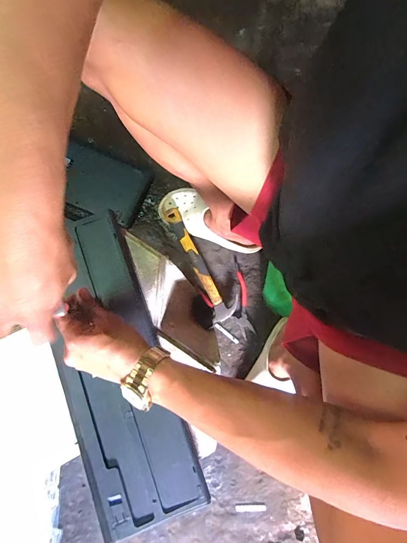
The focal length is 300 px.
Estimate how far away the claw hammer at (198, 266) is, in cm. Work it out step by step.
Edge pixels: (175, 207), (228, 319)
Actual size parallel to the image plane ≈ 28.6 cm
Size in the image = √((228 - 175)² + (319 - 207)²) = 124 px
Depth = focal length · actual size / size in the image = 300 · 28.6 / 124 = 69.2 cm
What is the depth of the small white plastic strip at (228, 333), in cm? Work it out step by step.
Edge pixels: (214, 324), (239, 343)
Actual size parallel to the image plane ≈ 7.2 cm
Size in the image = √((239 - 214)² + (343 - 324)²) = 31 px
Depth = focal length · actual size / size in the image = 300 · 7.2 / 31 = 69.7 cm
